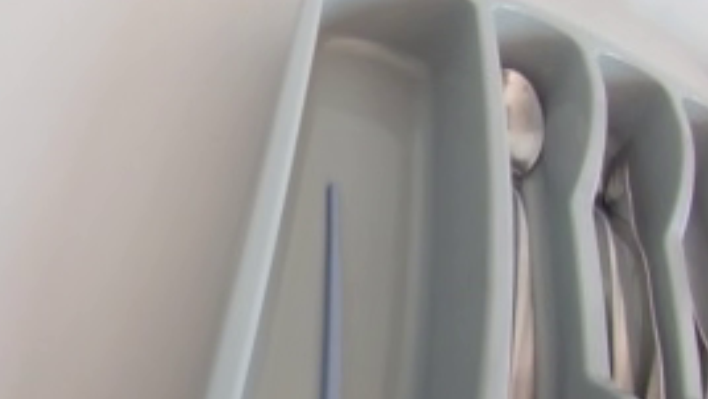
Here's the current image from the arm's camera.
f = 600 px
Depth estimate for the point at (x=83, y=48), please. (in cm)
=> 27.6 cm
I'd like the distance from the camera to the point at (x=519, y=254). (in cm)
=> 27.2 cm
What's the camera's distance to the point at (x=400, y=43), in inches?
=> 12.6 in
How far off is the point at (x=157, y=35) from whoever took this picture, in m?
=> 0.296 m
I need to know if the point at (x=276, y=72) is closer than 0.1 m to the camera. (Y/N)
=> N
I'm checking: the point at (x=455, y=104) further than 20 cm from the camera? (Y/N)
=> Y
